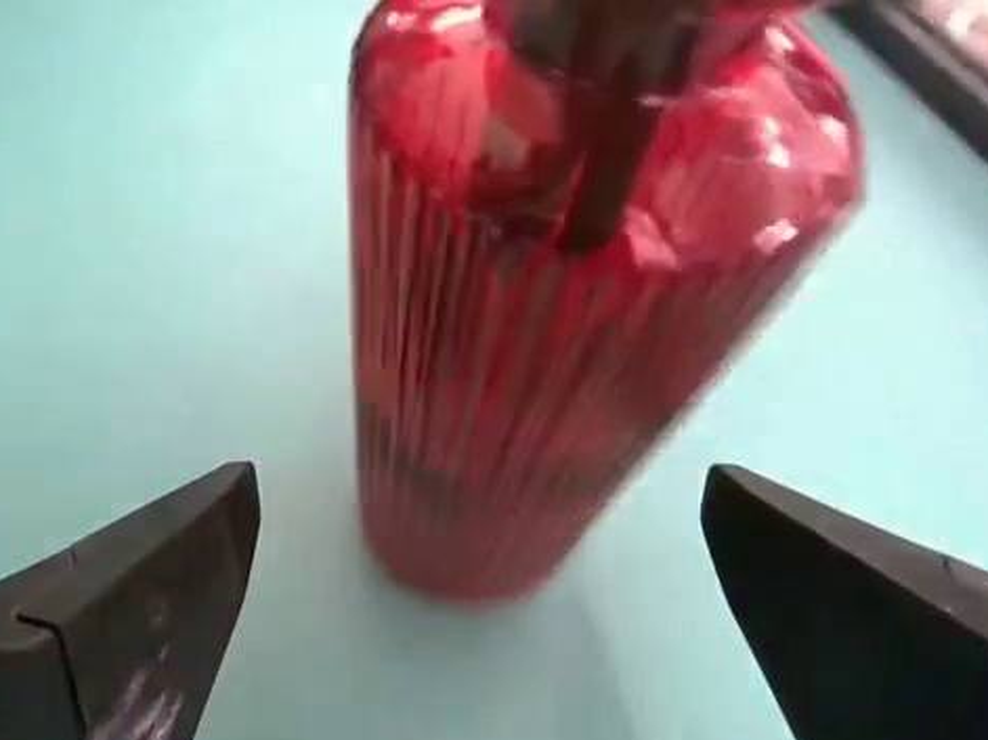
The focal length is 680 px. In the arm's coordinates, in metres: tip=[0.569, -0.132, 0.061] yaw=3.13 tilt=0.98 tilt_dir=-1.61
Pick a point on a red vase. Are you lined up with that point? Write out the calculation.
Red vase: pixel (607, 145)
Spot straight below the gripper: (490, 496)
Gap right in the image: about 0.005 m
Gap up in the image: about 0.008 m
Image right, in the arm's axes = (cos(yaw), sin(yaw)) = (cos(3.13), sin(3.13)) = (-1.000, 0.012)
Image up, in the arm's axes = (-sin(yaw), cos(yaw)) = (-0.012, -1.000)
Move = gap right * image right + gap up * image up = 0.005 * (-1.000, 0.012) + 0.008 * (-0.012, -1.000) = (-0.005, -0.008) m
New position = tip + move = (0.569, -0.132) + (-0.005, -0.008) = (0.564, -0.140) m
Length of the move = sqrt((-0.005)^2 + (-0.008)^2) = 0.009 m
Lined up (within 0.02 m)? 0.009 < 0.02, so yes
